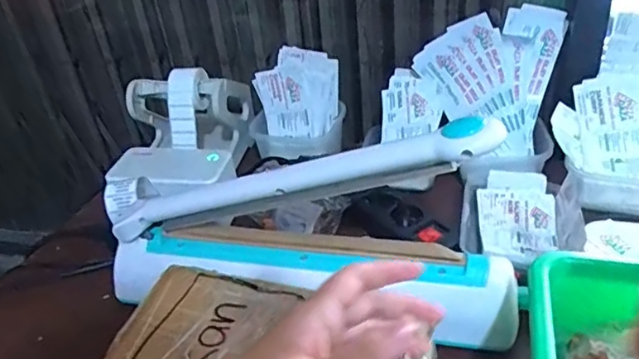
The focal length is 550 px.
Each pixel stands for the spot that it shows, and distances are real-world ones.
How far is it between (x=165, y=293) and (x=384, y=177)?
0.719ft

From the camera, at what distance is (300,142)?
2.516 feet

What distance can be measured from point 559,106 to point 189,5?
1.924 feet

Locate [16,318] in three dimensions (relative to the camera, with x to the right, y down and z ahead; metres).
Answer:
(-0.339, 0.157, 0.621)

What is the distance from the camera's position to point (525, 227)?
638 mm

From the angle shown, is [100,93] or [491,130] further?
[100,93]

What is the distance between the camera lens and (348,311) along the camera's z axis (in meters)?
0.322

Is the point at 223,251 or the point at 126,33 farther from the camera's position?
the point at 126,33

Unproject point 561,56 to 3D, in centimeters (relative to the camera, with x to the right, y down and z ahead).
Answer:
(30.8, -15.7, 70.6)

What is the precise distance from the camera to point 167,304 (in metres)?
0.486

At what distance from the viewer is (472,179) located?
2.277ft

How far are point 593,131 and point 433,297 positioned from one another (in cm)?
33.7

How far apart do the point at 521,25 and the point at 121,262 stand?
0.566 metres

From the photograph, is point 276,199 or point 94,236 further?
point 94,236

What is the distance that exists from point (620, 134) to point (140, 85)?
2.042 ft

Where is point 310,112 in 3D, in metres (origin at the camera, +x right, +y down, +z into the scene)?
(-0.012, -0.091, 0.744)

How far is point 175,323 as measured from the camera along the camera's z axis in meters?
0.478

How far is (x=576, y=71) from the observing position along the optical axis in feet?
2.229

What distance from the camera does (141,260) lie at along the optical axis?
0.579 m

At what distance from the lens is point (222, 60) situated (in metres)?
0.929

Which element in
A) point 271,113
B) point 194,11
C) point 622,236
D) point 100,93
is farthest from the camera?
point 100,93

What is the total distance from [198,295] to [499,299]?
27.0 centimetres

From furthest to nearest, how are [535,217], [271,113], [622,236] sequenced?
[271,113], [535,217], [622,236]
